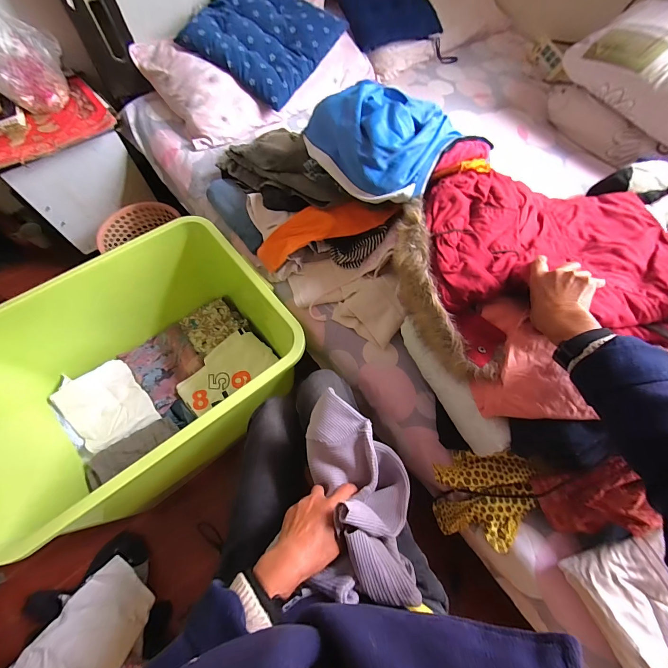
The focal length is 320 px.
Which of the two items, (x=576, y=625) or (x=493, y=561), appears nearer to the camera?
(x=576, y=625)

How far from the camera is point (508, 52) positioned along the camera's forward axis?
1.149 metres

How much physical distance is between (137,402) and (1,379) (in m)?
0.275

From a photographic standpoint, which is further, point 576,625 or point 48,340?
point 48,340

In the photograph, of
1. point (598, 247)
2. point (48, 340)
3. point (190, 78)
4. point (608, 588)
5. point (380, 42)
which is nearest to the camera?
point (608, 588)

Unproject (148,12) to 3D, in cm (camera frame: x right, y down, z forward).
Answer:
(-50.3, -86.9, 86.6)

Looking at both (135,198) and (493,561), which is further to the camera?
(135,198)

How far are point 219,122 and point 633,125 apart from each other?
1.109 m

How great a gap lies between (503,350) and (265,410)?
42.8 centimetres

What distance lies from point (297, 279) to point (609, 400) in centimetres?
58.6

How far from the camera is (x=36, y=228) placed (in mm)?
1130

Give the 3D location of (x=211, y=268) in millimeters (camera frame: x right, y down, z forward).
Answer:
(-364, -193, 947)

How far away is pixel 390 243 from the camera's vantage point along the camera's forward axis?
611 millimetres

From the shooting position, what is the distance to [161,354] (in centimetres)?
95.3

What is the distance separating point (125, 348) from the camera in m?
0.971

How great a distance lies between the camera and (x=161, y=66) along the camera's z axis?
2.940 ft

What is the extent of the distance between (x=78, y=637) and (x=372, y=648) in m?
0.832

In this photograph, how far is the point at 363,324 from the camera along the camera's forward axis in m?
0.678

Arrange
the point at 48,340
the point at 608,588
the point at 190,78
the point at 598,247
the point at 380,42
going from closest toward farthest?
the point at 608,588 < the point at 598,247 < the point at 48,340 < the point at 190,78 < the point at 380,42

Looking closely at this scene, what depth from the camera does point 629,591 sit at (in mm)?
434

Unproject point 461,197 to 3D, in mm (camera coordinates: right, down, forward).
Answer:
(217, -233, 547)

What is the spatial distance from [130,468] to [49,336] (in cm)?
47.0

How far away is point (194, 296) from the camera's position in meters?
1.005
